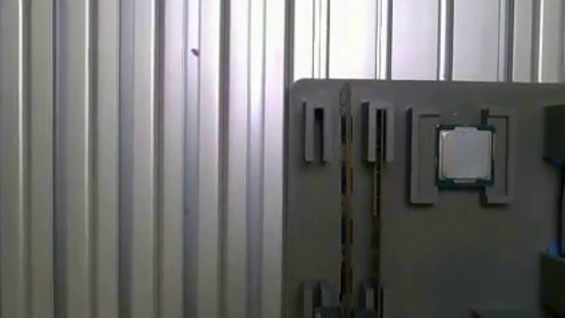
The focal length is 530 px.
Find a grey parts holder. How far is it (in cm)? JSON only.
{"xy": [448, 251], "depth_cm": 32.9}
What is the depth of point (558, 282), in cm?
31.3
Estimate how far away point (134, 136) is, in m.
0.32
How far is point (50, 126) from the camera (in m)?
0.32
